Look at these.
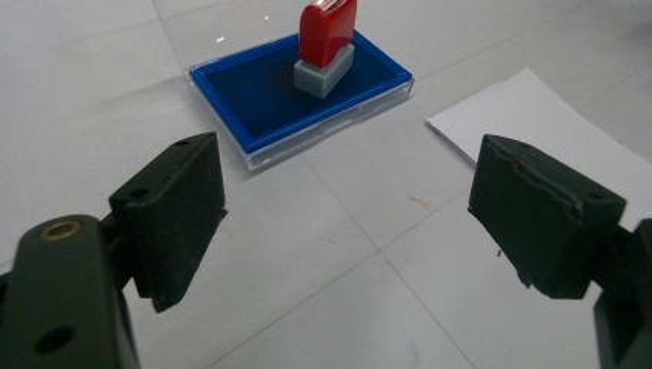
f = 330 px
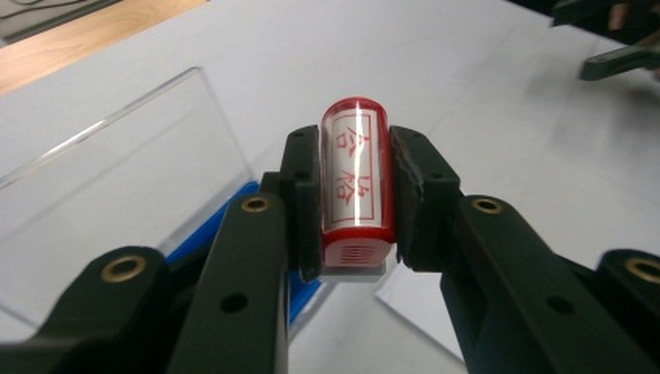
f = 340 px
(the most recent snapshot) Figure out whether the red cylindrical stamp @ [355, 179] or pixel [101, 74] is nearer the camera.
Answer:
The red cylindrical stamp @ [355, 179] is closer to the camera.
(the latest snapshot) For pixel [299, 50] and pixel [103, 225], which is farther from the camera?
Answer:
It's pixel [299, 50].
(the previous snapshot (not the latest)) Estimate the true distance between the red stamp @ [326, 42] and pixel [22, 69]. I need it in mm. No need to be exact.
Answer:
I get 213 mm.
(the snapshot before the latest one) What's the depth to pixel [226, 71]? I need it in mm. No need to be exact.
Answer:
It's about 226 mm away.
